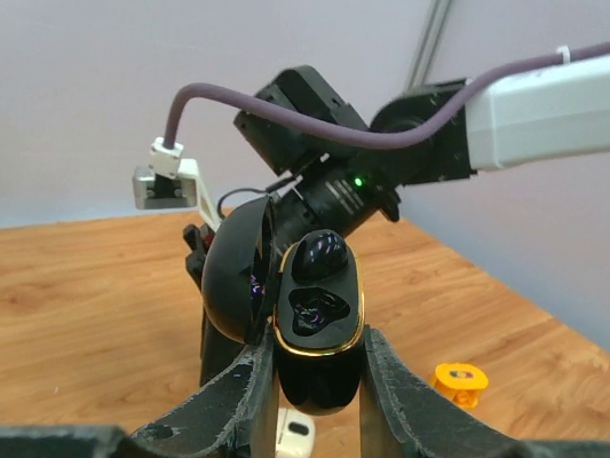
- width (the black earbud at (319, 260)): 1.5 centimetres.
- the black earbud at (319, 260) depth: 13.3 centimetres.
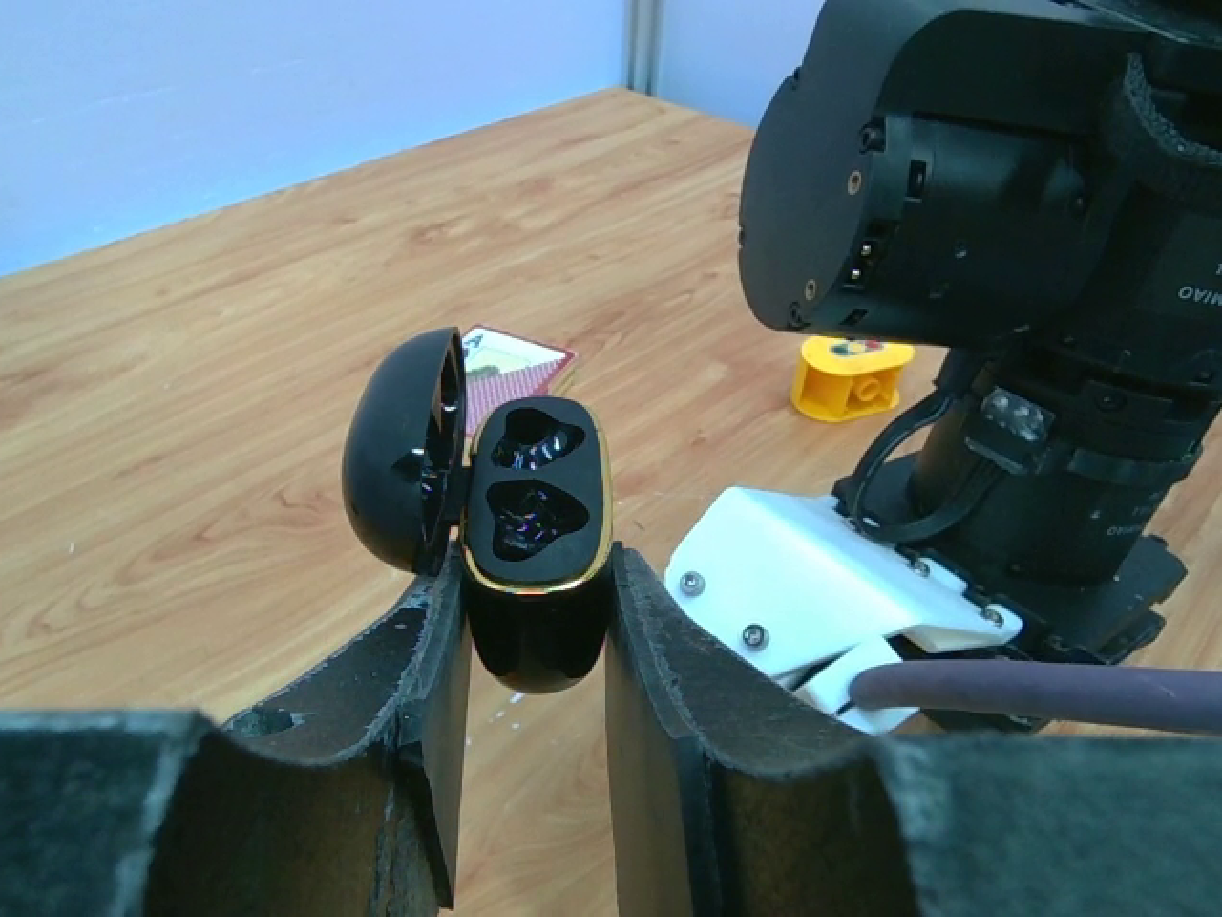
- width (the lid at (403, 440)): 1.8 centimetres.
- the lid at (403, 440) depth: 11.7 centimetres.
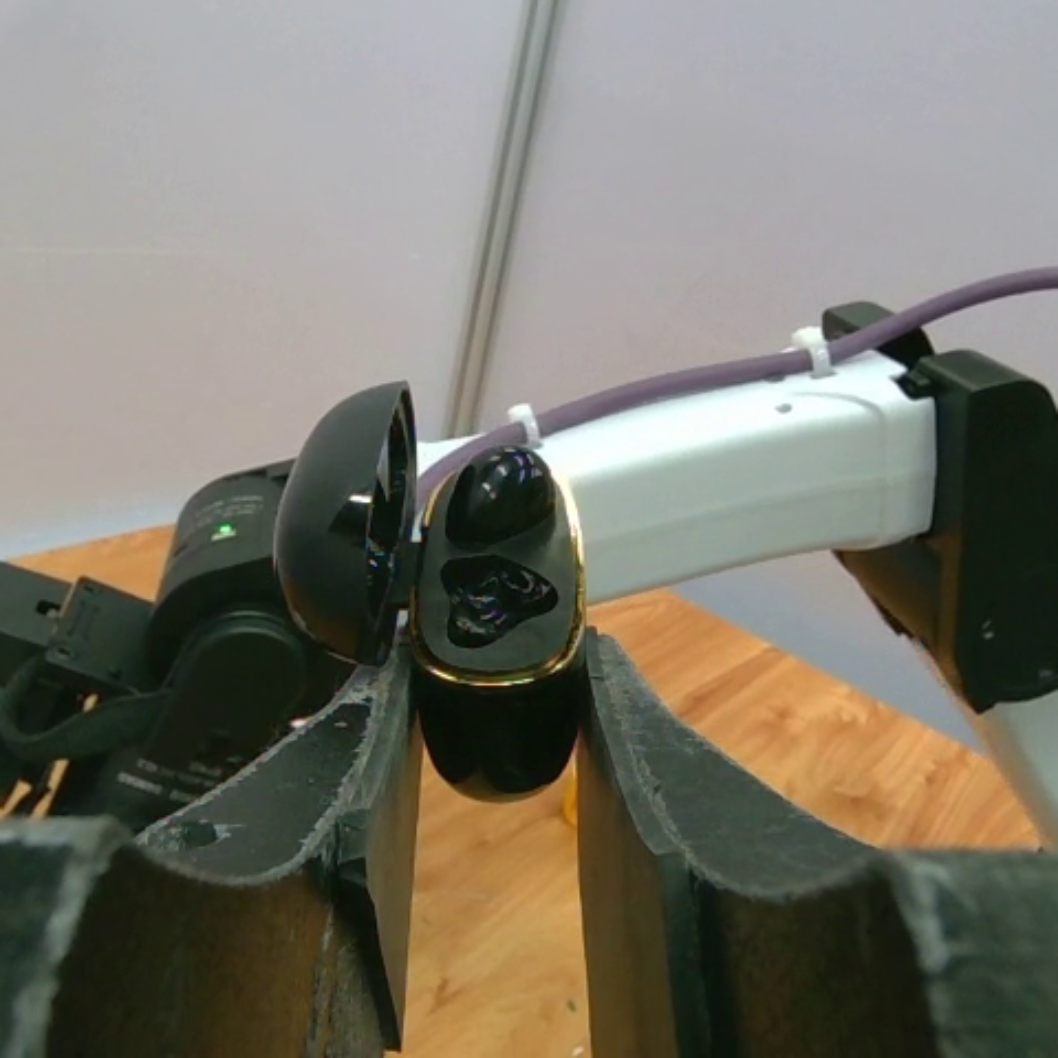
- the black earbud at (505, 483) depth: 13.3 centimetres.
